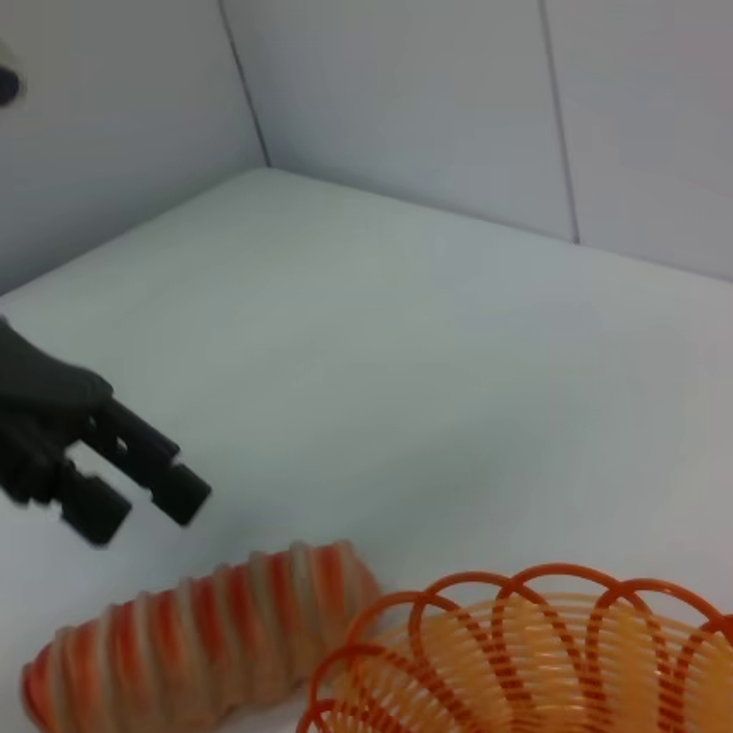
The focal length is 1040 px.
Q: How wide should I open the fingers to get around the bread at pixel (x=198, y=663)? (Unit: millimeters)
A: 54 millimeters, roughly.
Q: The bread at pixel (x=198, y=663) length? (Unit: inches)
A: About 5.6 inches.
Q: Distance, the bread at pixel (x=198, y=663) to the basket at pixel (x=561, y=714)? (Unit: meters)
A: Somewhere around 0.133 meters.
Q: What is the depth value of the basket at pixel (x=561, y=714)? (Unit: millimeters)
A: It's 347 millimeters away.
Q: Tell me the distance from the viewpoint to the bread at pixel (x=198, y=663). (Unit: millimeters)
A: The depth is 399 millimeters.
